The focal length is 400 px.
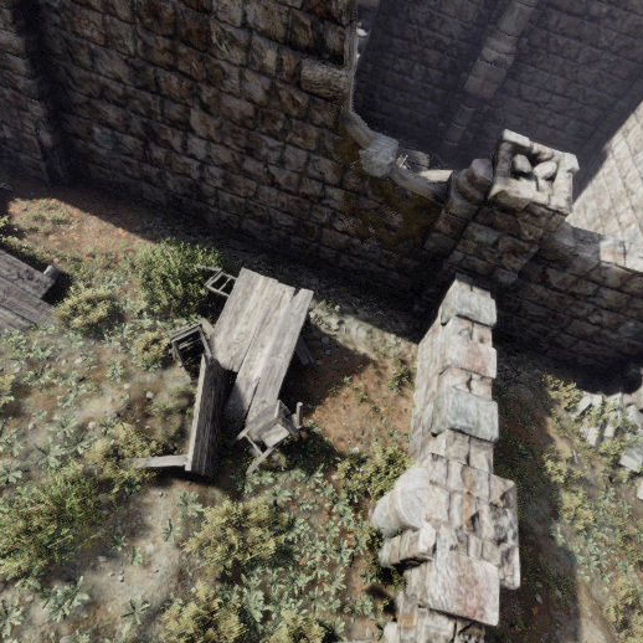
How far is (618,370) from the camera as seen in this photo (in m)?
9.03

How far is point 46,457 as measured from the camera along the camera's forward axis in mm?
5324

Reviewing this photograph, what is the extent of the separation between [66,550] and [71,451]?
127 cm

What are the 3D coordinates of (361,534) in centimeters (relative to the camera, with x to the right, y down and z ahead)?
(59, 313, 561)

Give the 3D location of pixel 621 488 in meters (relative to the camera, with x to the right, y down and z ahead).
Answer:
(5.88, 3.29, 7.47)

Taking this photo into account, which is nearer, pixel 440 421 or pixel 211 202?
pixel 440 421

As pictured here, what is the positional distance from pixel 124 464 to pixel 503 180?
7.24m

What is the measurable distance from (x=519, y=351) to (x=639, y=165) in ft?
22.7

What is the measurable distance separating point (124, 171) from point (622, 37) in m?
14.5

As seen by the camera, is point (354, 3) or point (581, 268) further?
point (581, 268)

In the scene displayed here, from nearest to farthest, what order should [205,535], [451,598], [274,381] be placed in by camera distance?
1. [451,598]
2. [205,535]
3. [274,381]

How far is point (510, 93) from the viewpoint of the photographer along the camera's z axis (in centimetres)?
1399

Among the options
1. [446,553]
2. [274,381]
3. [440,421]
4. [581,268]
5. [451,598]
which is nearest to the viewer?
[451,598]

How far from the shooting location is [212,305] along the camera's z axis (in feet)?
25.1

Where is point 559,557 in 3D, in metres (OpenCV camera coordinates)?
(3.91, 3.90, 6.21)

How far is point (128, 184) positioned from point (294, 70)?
181 inches

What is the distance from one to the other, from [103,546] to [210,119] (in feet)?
22.7

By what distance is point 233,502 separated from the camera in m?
5.55

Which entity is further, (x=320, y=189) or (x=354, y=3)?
(x=320, y=189)

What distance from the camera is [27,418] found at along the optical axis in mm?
5623

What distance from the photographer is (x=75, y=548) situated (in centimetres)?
476

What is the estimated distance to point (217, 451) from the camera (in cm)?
591

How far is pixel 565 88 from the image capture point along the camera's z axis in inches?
531
